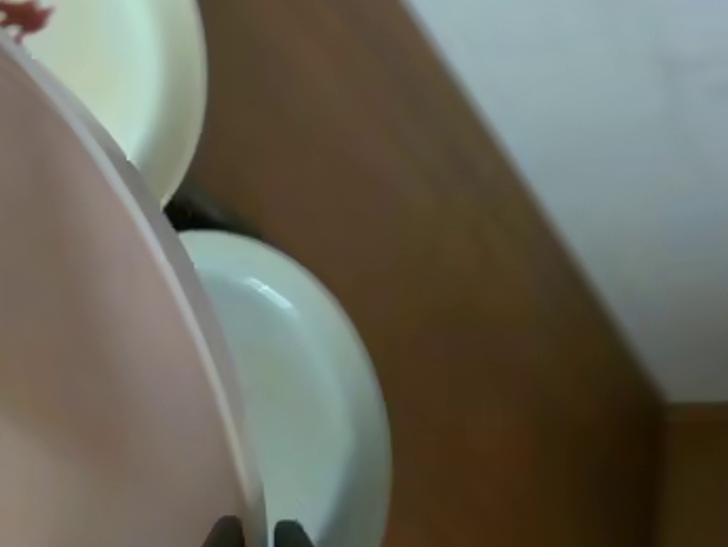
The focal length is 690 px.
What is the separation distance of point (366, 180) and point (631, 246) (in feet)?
1.151

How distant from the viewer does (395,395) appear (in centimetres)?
45.1

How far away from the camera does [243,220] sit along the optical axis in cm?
37.1

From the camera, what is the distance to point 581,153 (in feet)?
2.087

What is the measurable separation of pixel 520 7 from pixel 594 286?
1.106 feet

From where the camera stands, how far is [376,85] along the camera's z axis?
510 mm

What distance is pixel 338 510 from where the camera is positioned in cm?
33.9

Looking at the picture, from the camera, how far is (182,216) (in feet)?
1.073

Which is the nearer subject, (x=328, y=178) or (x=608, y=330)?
(x=328, y=178)

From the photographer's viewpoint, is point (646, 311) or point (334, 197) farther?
point (646, 311)

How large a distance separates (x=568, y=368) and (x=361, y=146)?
1.093 ft

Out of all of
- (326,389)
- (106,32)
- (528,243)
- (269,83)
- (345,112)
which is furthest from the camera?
(528,243)

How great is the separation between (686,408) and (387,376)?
0.527m

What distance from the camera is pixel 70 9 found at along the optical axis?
0.897ft

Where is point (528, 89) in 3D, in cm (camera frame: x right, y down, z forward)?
(13.1, -15.0, 59.4)

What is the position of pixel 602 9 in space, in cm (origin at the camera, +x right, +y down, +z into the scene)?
(16.7, -18.8, 52.8)

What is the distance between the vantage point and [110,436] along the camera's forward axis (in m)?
0.111

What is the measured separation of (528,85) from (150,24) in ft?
1.241

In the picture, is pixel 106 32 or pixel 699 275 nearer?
pixel 106 32

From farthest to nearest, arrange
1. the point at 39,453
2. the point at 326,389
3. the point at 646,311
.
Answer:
the point at 646,311
the point at 326,389
the point at 39,453

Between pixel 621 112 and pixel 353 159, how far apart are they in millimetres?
254

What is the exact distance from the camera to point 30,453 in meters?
0.115

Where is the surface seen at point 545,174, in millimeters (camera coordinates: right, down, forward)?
(162, -90, 661)
